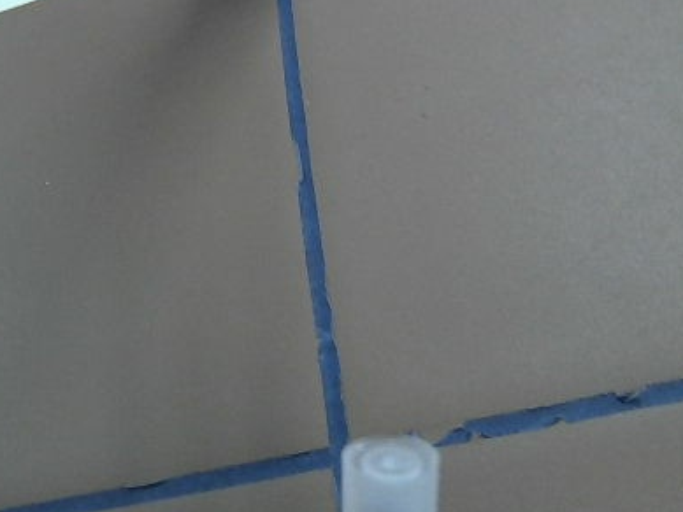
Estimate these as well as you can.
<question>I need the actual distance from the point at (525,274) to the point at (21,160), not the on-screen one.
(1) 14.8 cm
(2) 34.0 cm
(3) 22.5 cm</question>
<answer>2</answer>
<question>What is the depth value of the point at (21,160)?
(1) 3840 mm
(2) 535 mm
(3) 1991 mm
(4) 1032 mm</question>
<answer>2</answer>
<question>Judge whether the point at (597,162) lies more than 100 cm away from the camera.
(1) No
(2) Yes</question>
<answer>1</answer>
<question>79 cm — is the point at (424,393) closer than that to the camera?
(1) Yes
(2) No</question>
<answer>1</answer>
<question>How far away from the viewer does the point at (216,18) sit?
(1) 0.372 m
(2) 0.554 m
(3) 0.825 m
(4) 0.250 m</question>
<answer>2</answer>
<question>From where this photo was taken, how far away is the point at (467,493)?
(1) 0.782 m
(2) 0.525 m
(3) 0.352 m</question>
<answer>3</answer>
